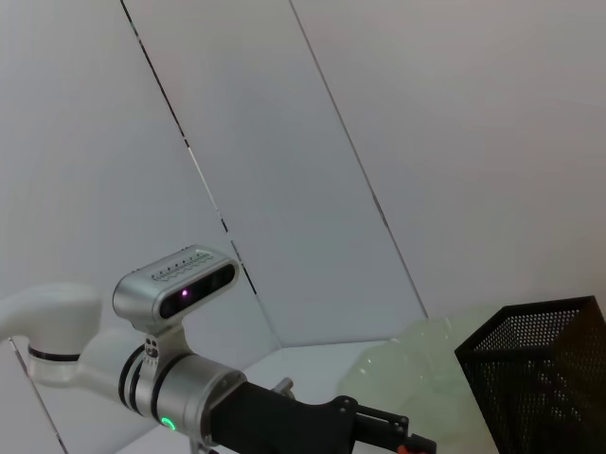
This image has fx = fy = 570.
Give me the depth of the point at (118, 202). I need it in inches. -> 39.5 in.
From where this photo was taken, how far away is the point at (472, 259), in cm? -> 70.5 cm.
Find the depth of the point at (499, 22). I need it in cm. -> 57.1 cm.
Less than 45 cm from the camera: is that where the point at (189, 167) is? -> No.
